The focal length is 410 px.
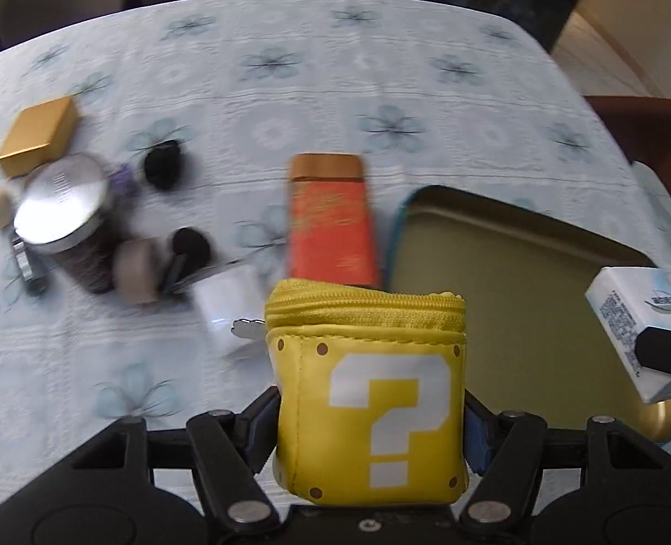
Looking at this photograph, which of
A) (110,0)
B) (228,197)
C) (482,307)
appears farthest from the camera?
(110,0)

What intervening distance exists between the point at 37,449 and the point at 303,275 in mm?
265

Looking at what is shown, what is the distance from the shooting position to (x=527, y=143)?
443mm

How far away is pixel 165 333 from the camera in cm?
30.0

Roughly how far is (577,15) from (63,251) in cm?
378.6

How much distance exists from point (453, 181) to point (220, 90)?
0.933 feet

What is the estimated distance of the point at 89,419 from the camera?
0.860 feet

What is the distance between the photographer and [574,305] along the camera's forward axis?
34.3 cm

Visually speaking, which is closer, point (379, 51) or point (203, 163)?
point (203, 163)

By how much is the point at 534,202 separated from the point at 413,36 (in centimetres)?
32.0

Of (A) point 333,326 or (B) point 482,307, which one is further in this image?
(B) point 482,307

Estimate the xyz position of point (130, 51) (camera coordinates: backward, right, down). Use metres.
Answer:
(-0.468, -0.297, -0.315)

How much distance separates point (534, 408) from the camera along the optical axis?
0.968 feet

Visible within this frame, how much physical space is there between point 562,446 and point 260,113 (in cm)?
42.3

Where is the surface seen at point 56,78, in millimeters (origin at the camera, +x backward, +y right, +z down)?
(-441, -410, -285)

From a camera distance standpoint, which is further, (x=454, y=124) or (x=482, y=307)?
(x=454, y=124)

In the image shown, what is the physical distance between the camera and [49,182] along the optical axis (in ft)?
0.81

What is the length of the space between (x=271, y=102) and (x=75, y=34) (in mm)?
436

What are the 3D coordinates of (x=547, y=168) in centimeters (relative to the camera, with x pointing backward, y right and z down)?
(-42.8, 24.8, -12.7)

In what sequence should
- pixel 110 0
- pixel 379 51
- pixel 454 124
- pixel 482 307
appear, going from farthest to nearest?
1. pixel 110 0
2. pixel 379 51
3. pixel 454 124
4. pixel 482 307

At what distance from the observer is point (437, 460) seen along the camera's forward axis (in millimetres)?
102

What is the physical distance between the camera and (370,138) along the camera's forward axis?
0.41 meters

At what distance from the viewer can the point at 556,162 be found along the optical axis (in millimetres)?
436
